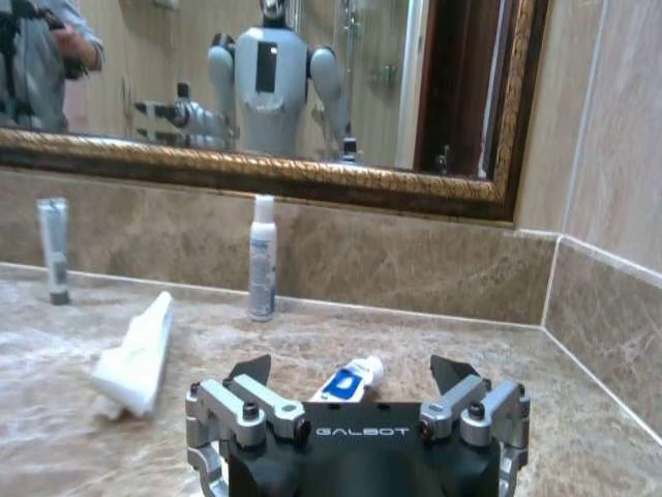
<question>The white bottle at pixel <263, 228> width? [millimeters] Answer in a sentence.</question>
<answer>My estimate is 37 millimeters.</answer>
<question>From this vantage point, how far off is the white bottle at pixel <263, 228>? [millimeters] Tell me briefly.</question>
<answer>Roughly 487 millimeters from the viewpoint.</answer>
